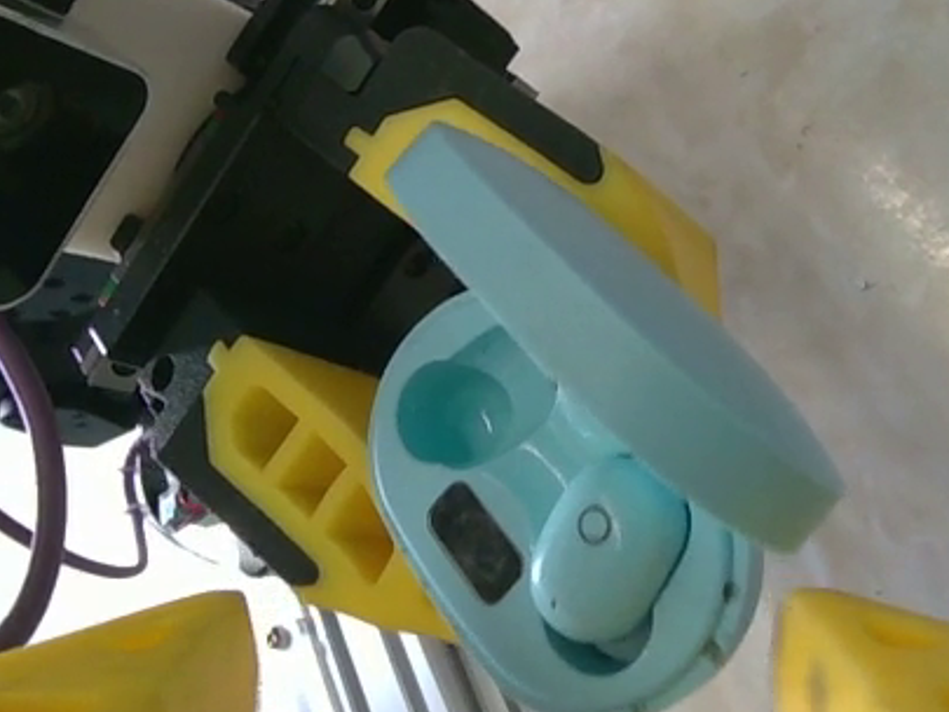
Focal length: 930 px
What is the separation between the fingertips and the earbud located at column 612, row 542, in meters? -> Around 0.018 m, I'd say.
